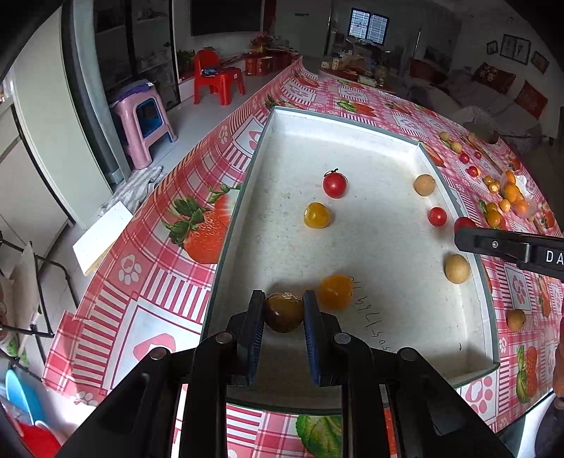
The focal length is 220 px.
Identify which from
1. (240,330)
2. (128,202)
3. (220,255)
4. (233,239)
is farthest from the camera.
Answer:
(128,202)

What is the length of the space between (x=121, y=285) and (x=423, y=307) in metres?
0.213

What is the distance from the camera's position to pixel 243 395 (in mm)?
100

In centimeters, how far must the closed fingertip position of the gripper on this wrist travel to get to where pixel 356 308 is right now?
5.1

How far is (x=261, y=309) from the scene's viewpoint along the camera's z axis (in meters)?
0.101

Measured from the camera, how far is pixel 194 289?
0.449ft

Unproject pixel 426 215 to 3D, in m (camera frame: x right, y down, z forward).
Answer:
(0.155, -0.028, 0.201)

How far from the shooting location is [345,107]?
1.209 feet

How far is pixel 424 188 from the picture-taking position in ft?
0.685

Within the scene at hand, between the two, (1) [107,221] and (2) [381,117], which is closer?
(2) [381,117]

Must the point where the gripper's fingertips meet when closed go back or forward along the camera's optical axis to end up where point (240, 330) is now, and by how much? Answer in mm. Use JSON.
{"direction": "back", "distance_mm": 47}

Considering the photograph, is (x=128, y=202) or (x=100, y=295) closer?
(x=100, y=295)

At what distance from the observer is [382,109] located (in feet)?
1.328

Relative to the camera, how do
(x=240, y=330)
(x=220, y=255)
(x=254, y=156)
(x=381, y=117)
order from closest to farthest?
(x=240, y=330)
(x=220, y=255)
(x=254, y=156)
(x=381, y=117)

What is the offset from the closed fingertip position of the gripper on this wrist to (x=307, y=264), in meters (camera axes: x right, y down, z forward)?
(0.017, -0.018, 0.023)

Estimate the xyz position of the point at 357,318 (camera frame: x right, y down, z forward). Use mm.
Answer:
(49, 52, 134)

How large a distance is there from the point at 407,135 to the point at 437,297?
1.074ft

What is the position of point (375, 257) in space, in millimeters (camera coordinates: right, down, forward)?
(73, 13, 162)

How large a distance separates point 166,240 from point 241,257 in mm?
56

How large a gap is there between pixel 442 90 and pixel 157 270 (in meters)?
3.834

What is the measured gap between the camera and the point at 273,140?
0.804 feet

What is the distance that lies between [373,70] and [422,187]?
2.060m

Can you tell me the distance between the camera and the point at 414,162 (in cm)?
25.3

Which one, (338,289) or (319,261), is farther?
(319,261)

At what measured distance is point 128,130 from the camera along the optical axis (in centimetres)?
86.4

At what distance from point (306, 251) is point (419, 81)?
375.5 cm

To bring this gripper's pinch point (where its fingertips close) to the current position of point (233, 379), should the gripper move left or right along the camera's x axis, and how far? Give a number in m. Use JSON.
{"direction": "left", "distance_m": 0.017}
